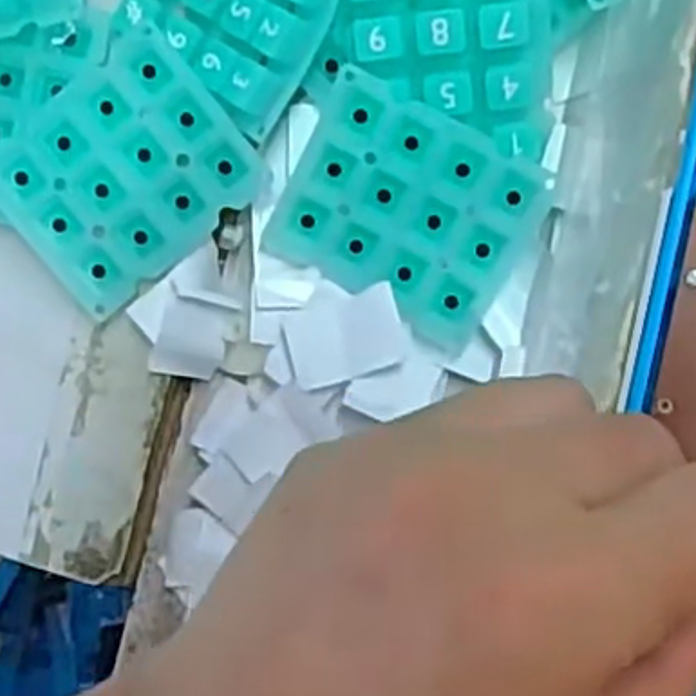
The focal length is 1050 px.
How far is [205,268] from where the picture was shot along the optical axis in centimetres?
27.7

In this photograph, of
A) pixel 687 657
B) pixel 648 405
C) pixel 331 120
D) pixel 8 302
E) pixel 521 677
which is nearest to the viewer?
pixel 521 677

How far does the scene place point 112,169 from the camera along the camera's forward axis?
0.268 meters

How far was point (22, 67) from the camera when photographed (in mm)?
279

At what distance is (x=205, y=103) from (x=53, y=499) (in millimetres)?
112

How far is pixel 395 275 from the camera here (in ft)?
0.882

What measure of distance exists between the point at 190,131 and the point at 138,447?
83 mm

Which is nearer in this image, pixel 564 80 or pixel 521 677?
pixel 521 677

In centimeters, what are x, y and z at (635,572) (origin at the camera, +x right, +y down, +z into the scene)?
(4.5, 3.5, 16.4)

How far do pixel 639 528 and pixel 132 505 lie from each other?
0.497ft

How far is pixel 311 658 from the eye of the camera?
0.562 feet

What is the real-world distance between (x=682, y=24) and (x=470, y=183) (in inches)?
2.34

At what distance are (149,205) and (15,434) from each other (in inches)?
2.88

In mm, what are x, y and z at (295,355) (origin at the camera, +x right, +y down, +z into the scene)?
(-13, 2, 271)

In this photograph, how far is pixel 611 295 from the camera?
9.37 inches

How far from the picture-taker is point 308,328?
0.272 metres

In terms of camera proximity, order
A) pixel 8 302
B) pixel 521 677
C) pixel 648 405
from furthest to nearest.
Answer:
pixel 8 302
pixel 648 405
pixel 521 677

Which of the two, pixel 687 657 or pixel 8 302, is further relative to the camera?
pixel 8 302

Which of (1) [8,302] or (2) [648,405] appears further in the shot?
(1) [8,302]

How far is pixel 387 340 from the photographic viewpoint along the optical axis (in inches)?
10.63

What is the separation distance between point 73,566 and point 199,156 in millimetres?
113

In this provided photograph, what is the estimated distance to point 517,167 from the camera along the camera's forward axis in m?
0.254

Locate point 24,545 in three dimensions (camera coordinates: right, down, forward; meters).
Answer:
(-0.086, 0.053, 0.282)
